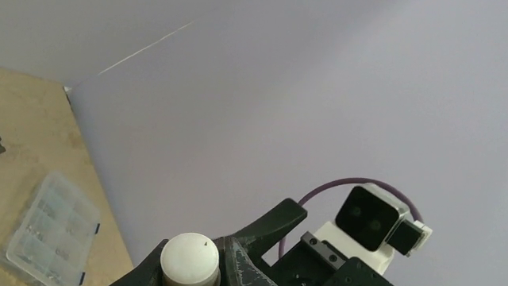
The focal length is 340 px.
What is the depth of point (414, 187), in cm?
68.7
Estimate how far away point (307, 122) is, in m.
0.733
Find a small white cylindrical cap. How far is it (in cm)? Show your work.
Position in the image: (190, 254)
Edges: (162, 268), (217, 268)
Span in the image = 217 - 162 = 55 px
True span ~ 1.7 cm
Depth = focal length * true span / span in the image = 340 * 1.7 / 55 = 10.5 cm
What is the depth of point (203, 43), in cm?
78.1
